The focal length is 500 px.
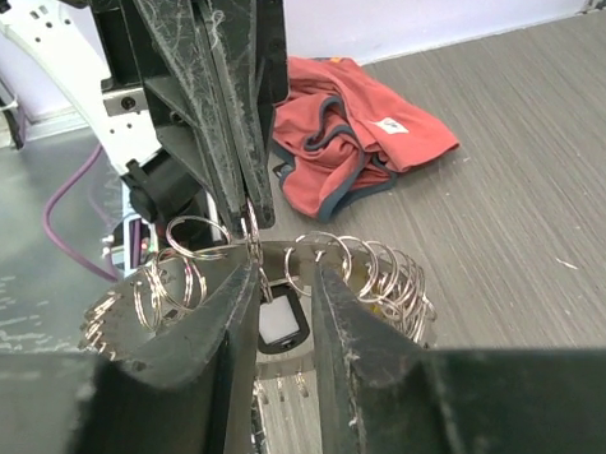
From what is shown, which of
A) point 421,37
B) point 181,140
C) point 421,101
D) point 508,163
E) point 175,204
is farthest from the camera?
point 421,37

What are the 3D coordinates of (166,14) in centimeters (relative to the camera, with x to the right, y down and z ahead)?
(-4.3, -6.6, 15.3)

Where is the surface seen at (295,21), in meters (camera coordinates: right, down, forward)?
(-0.012, -0.327, 0.785)

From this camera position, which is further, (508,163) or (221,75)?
(508,163)

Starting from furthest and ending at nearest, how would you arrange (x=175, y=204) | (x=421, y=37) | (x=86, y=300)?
1. (x=421, y=37)
2. (x=86, y=300)
3. (x=175, y=204)

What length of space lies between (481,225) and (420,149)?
12.0cm

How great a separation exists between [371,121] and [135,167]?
308mm

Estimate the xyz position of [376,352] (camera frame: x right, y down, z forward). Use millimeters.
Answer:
(12, 20, 82)

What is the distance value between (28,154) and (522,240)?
2.370 ft

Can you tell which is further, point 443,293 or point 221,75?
point 443,293

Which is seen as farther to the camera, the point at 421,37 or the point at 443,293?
the point at 421,37

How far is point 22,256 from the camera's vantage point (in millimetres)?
653

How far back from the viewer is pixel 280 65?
21.0 cm

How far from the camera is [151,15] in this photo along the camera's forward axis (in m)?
0.15

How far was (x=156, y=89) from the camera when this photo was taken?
0.19 meters

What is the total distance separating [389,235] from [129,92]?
45.8cm

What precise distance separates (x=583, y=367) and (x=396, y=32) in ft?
2.91

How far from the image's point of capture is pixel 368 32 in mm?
831

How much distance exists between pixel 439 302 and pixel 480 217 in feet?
0.43

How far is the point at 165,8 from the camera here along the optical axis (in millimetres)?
153

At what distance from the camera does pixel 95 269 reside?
0.63 m

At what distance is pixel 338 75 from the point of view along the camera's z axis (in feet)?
2.27

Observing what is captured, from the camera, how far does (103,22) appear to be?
18.1cm
